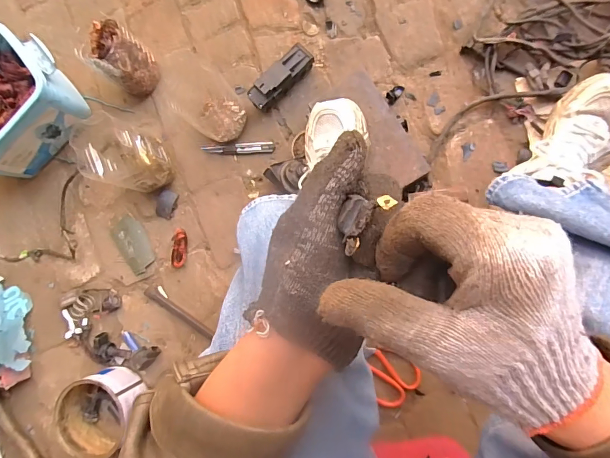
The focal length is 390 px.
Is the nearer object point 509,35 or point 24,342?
point 509,35

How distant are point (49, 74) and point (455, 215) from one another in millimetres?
832

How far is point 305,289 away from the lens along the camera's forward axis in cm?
19.3

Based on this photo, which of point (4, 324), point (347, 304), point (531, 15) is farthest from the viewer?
point (4, 324)

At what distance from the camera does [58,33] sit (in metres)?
0.857

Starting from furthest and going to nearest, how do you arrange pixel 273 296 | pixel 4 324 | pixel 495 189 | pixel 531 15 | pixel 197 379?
pixel 4 324 → pixel 531 15 → pixel 495 189 → pixel 197 379 → pixel 273 296

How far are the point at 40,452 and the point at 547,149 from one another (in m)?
1.118

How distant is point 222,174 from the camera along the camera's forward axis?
80.4 centimetres

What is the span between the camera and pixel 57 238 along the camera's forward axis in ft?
2.862

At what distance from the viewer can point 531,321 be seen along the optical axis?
0.521 feet

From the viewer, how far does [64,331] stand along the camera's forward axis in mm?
851

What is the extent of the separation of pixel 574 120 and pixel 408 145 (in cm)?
23.8

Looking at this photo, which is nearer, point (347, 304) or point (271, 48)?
point (347, 304)

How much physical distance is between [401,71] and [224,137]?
0.359m

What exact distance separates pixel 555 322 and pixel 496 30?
69.8 centimetres

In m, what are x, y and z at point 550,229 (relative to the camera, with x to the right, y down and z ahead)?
(0.105, 0.000, 0.170)

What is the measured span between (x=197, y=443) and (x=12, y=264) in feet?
2.934

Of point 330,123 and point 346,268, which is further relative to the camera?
point 330,123

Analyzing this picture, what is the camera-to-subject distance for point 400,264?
0.193 metres

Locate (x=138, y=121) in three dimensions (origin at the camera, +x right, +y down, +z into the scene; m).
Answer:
(-0.357, -0.228, 0.840)

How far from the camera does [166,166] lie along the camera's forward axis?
780 mm

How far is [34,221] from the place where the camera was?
872 mm

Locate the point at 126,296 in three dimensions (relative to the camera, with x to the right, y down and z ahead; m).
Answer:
(-0.382, 0.144, 0.834)
